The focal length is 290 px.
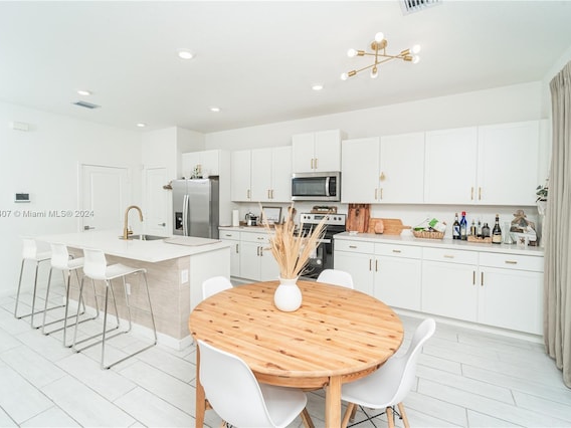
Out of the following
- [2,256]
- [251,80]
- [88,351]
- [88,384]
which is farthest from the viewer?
[2,256]

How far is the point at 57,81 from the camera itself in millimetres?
3212

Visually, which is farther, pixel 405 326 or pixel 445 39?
pixel 405 326

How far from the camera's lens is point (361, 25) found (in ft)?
6.99

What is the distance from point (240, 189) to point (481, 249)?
11.7 feet

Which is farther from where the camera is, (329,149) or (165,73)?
(329,149)

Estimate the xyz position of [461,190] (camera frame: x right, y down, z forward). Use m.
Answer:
(2.01, -0.27, 3.31)

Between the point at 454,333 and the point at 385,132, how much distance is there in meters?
2.60

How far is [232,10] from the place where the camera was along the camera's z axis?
6.49 feet

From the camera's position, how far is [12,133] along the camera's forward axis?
405 cm

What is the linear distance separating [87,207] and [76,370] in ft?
11.0

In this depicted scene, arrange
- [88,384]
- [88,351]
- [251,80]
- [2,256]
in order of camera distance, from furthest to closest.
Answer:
[2,256] → [251,80] → [88,351] → [88,384]

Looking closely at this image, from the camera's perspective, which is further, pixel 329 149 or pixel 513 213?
pixel 329 149

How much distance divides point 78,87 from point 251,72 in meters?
2.10

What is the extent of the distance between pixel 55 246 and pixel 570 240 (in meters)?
4.41

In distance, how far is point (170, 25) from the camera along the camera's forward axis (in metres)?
2.16

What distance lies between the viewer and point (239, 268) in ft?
15.4

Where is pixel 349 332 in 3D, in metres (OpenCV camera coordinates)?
(0.32, 0.59, 1.45)

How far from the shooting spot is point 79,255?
3595 millimetres

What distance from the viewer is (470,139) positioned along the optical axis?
10.6ft

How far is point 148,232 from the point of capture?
5.72 metres

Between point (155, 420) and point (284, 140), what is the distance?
160 inches

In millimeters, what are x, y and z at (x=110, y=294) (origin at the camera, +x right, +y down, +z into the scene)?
(-1962, 905, 3261)
